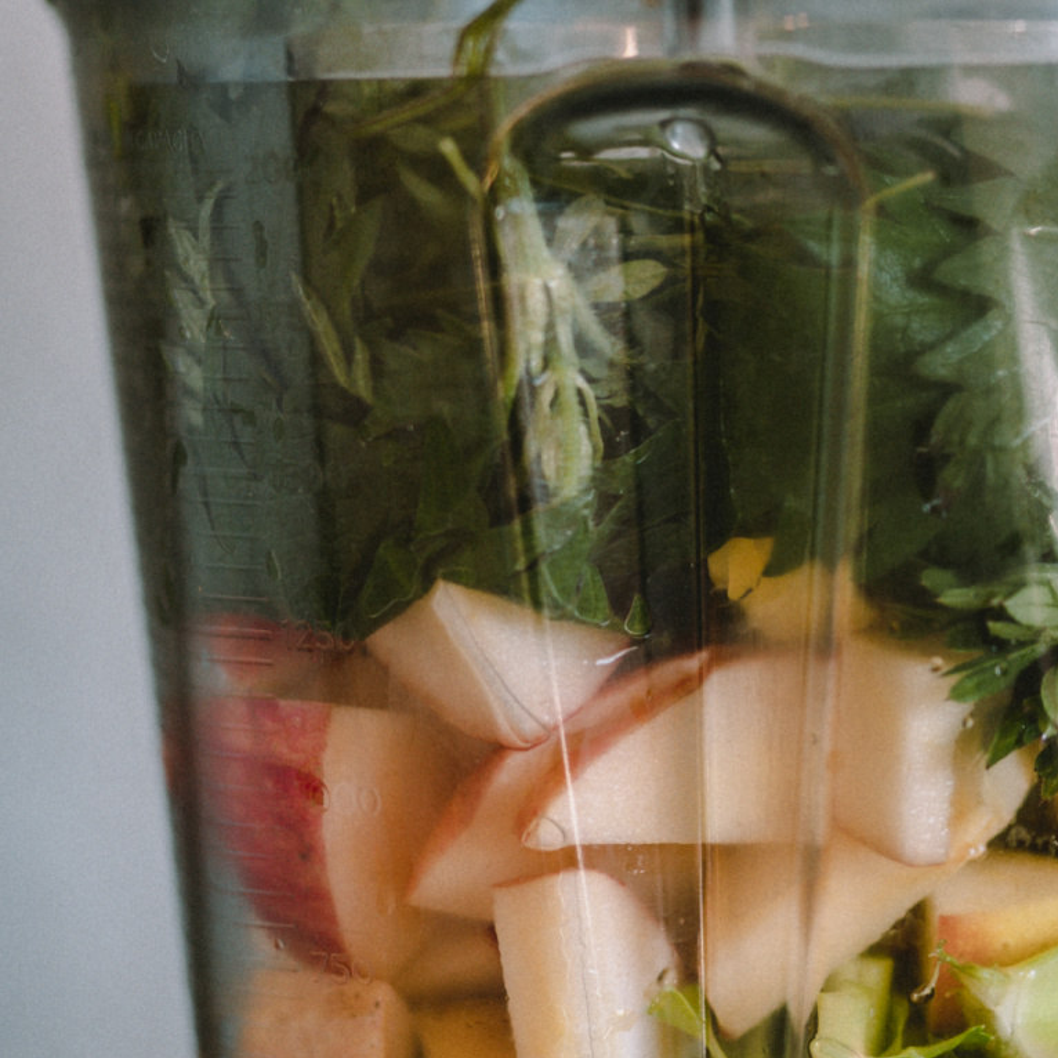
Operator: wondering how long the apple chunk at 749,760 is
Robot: 0.06 m
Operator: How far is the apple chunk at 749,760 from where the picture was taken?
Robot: 0.31 m
